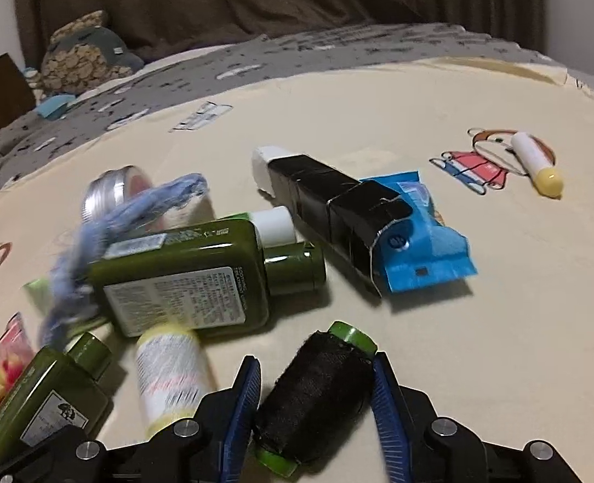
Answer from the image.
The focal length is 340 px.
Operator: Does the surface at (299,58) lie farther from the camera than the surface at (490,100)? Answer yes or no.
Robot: Yes.
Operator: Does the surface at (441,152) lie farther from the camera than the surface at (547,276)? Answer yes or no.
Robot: Yes.
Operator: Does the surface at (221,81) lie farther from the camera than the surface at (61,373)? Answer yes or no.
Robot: Yes.
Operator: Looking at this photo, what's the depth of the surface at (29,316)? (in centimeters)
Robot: 19.7 cm.
